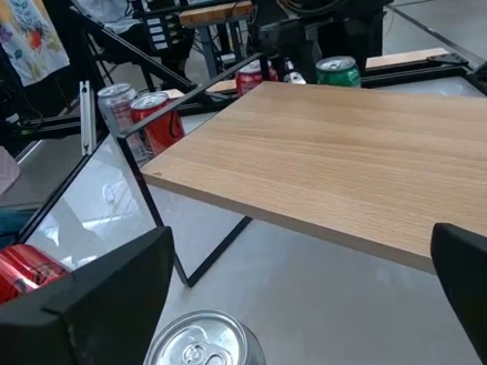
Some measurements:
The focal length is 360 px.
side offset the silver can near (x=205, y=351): left: 4.4 centimetres
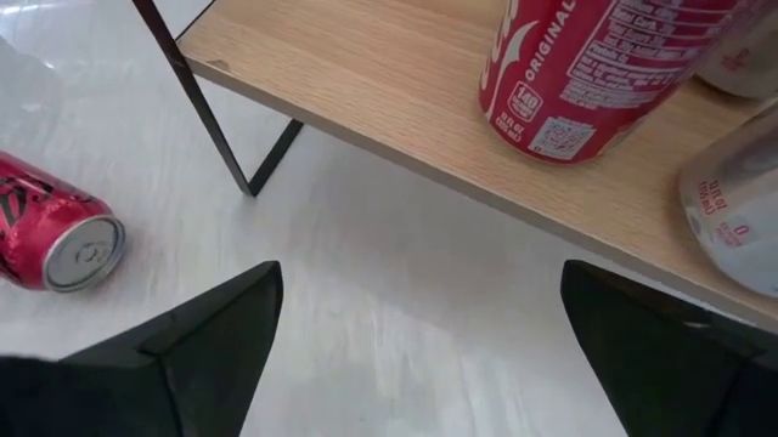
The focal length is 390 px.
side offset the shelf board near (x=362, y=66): left: 2.2 centimetres
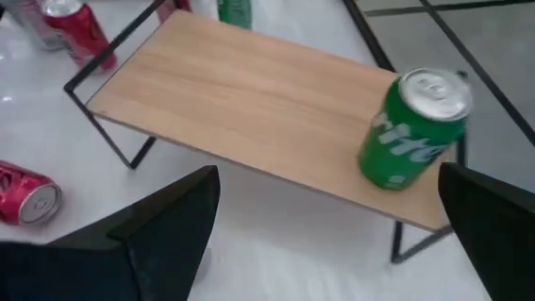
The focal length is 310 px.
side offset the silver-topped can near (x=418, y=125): right: 7.3 centimetres
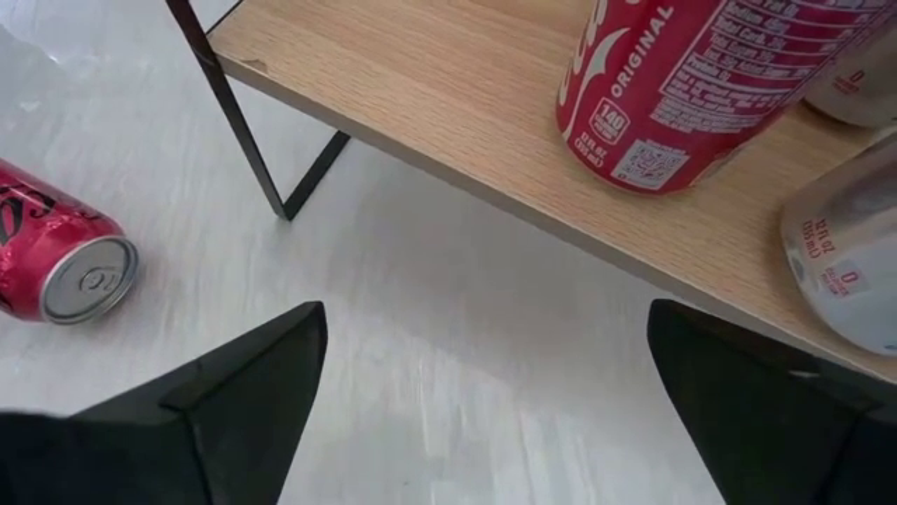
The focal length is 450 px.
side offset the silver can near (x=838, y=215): right: 11.1 centimetres
